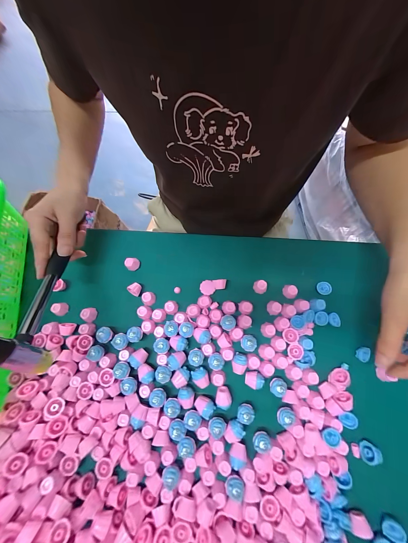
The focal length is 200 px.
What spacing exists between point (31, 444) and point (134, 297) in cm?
21.6

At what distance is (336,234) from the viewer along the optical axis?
0.775 meters

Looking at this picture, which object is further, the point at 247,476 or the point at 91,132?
the point at 91,132

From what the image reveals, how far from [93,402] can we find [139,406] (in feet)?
0.200

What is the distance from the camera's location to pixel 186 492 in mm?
222

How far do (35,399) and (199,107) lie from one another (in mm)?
377

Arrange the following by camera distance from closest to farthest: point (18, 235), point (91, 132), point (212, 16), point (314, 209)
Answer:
point (212, 16), point (18, 235), point (91, 132), point (314, 209)

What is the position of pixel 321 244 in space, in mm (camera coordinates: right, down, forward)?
(203, -47, 342)

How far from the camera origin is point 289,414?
0.234 m

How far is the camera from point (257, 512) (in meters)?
0.215

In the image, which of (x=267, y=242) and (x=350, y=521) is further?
(x=267, y=242)

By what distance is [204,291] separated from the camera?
297 millimetres

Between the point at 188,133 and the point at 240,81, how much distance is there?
0.108 metres

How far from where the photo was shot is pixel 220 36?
0.709 ft

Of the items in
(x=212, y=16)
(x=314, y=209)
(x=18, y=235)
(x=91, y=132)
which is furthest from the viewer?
(x=314, y=209)

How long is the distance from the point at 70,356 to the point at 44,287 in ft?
0.329

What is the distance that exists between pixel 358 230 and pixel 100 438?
36.20 inches

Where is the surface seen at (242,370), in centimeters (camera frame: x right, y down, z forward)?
(4.9, 12.8, 25.7)

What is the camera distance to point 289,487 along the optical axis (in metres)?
0.225

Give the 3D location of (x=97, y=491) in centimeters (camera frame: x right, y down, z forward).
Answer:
(-12.0, 24.8, 22.3)

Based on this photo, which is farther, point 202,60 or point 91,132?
point 91,132

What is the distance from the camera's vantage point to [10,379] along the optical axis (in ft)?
0.841

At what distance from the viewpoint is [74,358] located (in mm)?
265
